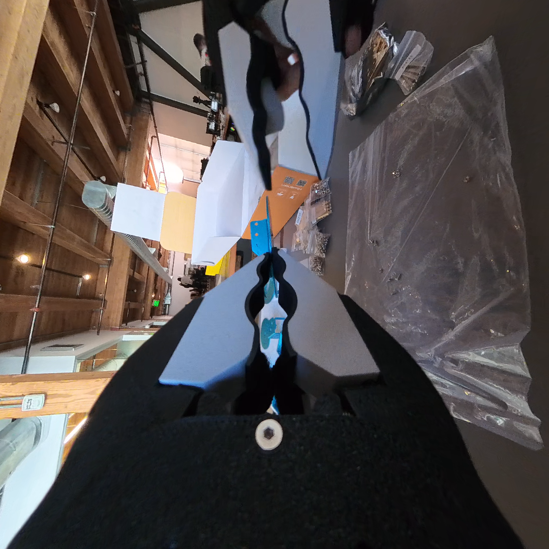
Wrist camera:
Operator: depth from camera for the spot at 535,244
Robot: ~14.4cm
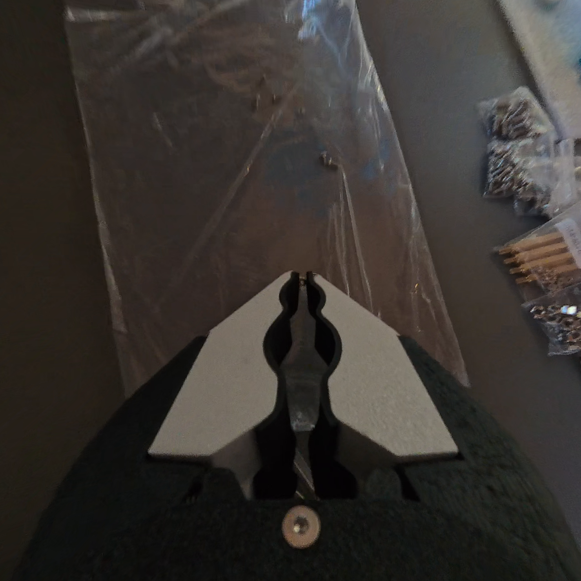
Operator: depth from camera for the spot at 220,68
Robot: ~20.6cm
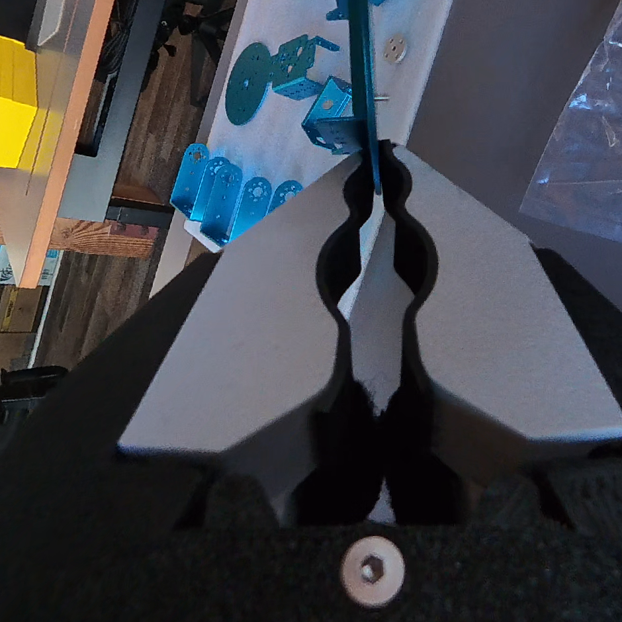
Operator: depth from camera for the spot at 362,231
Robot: ~34.6cm
